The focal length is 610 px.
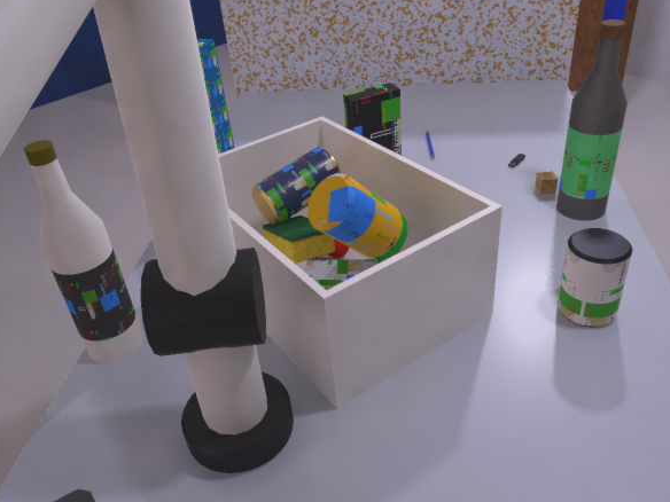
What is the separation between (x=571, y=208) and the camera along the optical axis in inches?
39.03

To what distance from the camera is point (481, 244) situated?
74.7cm

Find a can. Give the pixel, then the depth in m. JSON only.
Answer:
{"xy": [294, 185], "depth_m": 0.857}

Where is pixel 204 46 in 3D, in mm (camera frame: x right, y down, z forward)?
(-220, -345, 1028)

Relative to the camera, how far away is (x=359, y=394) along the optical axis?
73.7 centimetres

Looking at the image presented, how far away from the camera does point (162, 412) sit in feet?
2.430

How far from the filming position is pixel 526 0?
138.2 cm

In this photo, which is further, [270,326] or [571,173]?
[571,173]

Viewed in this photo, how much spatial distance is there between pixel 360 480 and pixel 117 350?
0.372 metres

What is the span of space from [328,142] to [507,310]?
388mm

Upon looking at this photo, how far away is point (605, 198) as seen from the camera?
38.55 inches

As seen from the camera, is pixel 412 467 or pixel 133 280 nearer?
pixel 412 467

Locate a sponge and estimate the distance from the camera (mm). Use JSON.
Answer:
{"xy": [298, 238], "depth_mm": 820}

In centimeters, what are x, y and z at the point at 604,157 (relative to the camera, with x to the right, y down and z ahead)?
(40.4, -14.1, 92.8)

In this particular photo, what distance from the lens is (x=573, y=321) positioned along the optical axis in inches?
31.62

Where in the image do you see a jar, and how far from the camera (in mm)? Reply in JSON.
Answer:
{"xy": [357, 217], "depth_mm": 736}

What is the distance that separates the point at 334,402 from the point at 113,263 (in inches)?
12.75

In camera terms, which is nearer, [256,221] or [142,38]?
[142,38]

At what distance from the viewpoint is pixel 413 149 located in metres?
1.246

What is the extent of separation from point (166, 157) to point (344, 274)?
367 mm

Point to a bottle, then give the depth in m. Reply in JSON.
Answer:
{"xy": [594, 132], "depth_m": 0.906}
